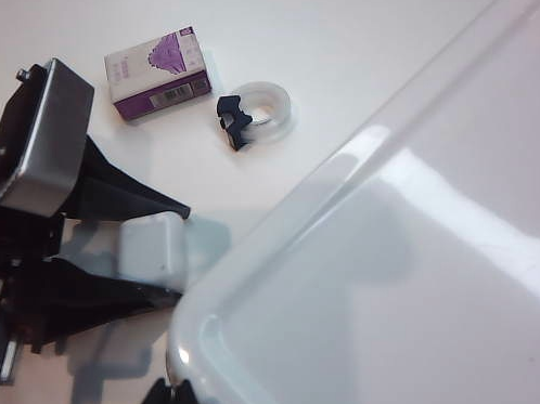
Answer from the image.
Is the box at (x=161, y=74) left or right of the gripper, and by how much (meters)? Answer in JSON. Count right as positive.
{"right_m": -0.041}
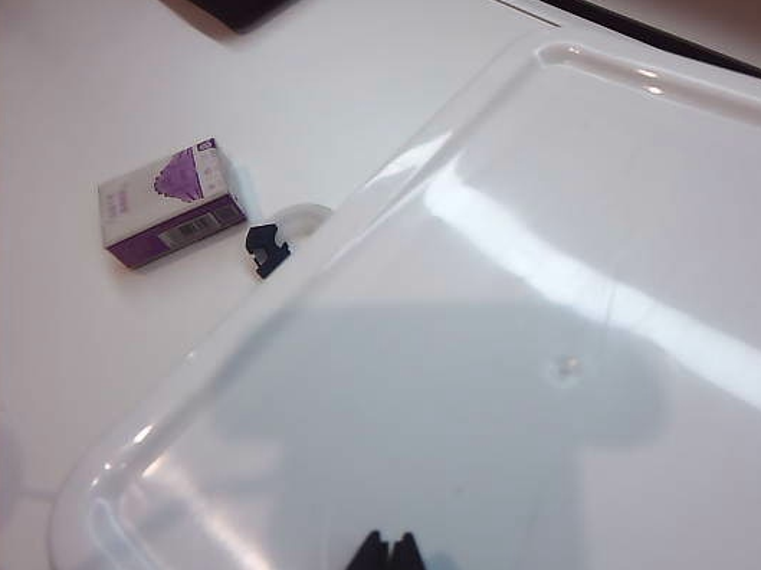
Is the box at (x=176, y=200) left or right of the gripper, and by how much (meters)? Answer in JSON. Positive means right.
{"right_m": -0.150}
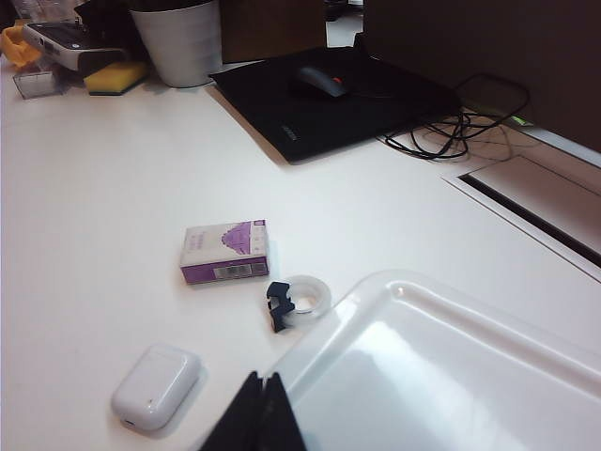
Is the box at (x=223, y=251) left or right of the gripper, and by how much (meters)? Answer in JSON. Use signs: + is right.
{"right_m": -0.067}
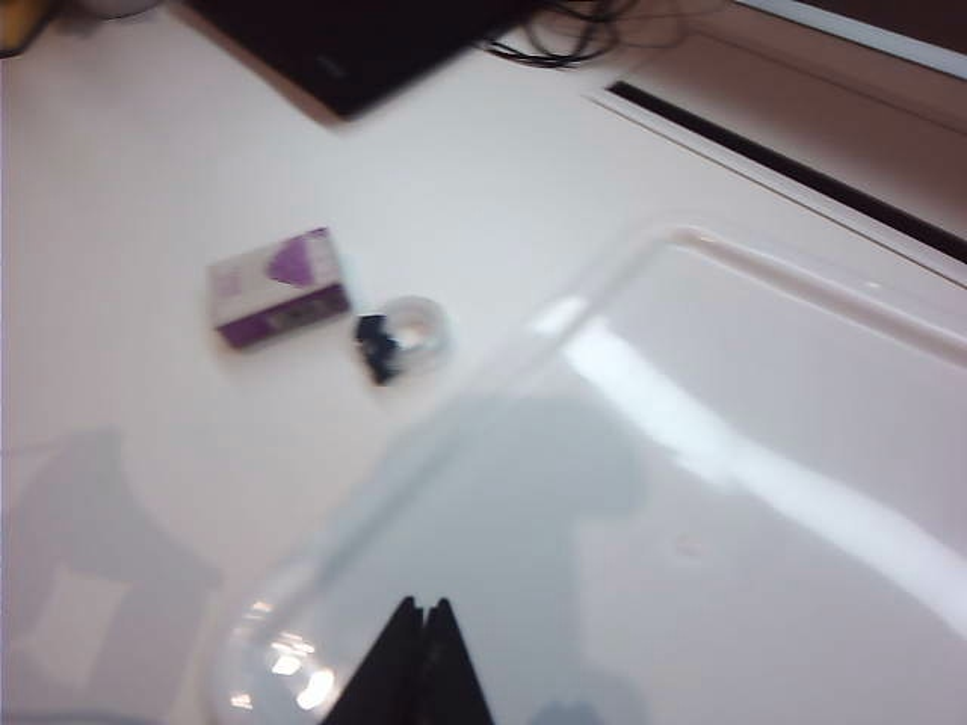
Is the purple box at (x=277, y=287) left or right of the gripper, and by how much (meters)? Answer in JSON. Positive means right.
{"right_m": -0.119}
